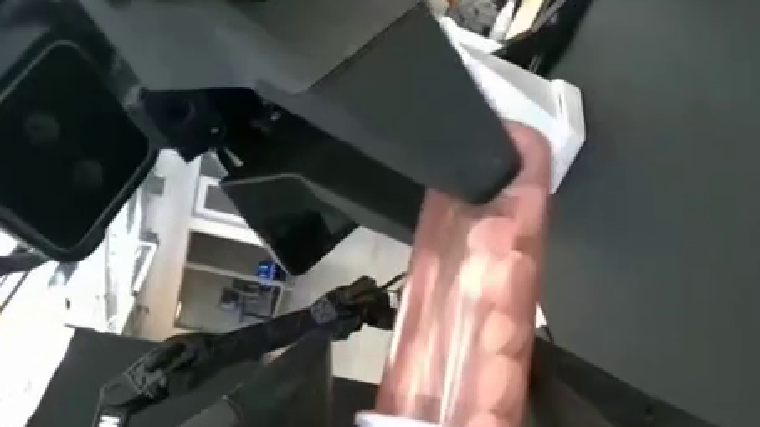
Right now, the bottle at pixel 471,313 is 2.8 cm from the gripper tips.
